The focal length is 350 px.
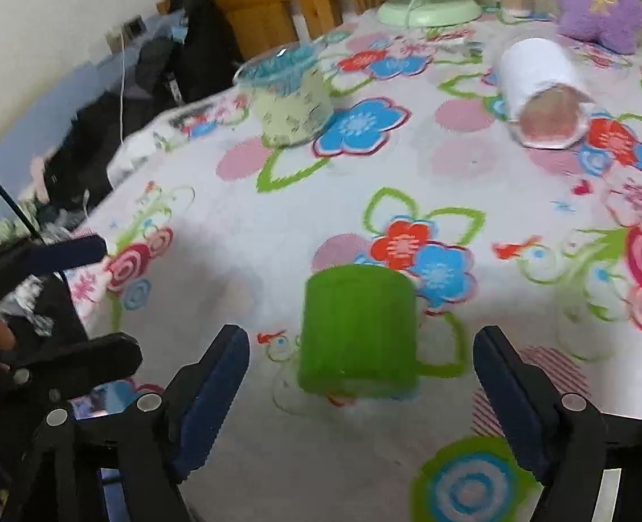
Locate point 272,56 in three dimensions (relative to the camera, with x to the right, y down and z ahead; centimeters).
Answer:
(-4.9, -18.7, 28.2)

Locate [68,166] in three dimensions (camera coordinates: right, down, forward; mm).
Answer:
(-792, -271, 848)

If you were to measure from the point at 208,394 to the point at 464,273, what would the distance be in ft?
0.480

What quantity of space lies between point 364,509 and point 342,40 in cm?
52.4

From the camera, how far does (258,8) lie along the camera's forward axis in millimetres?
734

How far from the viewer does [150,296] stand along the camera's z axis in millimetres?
238

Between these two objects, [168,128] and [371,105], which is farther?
[168,128]

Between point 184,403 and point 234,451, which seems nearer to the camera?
point 184,403

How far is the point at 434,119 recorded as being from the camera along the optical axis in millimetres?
266

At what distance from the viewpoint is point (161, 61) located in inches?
30.22

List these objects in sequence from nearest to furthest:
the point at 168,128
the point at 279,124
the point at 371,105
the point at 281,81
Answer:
the point at 281,81 < the point at 279,124 < the point at 371,105 < the point at 168,128

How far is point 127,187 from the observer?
0.348 meters

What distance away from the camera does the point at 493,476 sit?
118 mm

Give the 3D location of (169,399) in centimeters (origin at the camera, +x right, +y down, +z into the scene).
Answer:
(-3.9, 3.5, 7.8)

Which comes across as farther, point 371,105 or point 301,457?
point 371,105

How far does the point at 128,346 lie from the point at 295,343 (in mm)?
91

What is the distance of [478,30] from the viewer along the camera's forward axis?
36.9 cm

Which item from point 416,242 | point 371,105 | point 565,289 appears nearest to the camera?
point 565,289

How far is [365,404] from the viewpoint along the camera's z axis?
15.7cm

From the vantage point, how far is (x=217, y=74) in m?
0.870

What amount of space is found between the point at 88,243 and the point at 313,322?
0.508ft

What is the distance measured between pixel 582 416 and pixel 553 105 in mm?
219

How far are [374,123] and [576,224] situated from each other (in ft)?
0.608
